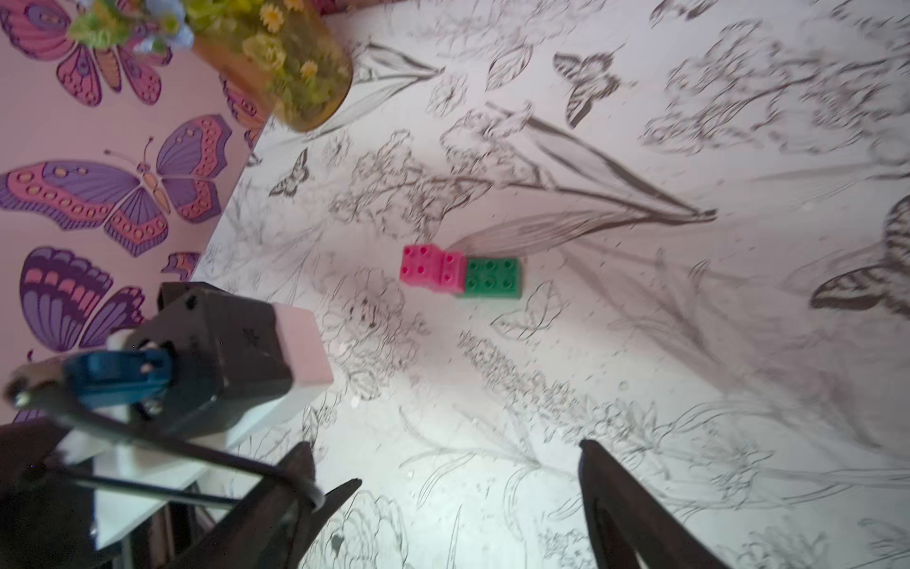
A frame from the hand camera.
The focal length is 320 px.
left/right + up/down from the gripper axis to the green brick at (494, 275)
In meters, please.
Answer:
0.040 m right; 0.038 m down
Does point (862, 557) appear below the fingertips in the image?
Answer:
Yes
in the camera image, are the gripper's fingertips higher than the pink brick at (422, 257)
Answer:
No
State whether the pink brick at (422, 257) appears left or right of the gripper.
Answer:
Left
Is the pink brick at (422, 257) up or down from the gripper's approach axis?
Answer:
Down
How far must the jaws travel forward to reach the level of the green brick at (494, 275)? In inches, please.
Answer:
7.7 in
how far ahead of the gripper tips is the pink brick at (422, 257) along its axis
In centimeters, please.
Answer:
19.5 cm
